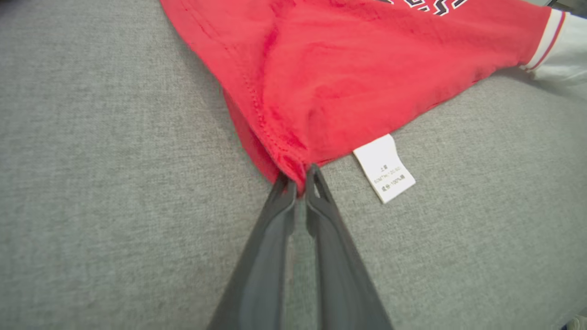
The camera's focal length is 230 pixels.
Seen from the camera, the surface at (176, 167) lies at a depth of 9 centimetres.
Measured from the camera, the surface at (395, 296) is 9 centimetres away.
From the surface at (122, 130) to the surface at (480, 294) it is 18 centimetres.
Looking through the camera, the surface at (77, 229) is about 8 centimetres away.
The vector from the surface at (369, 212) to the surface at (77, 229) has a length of 12 centimetres.
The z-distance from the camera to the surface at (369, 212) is 11 centimetres.
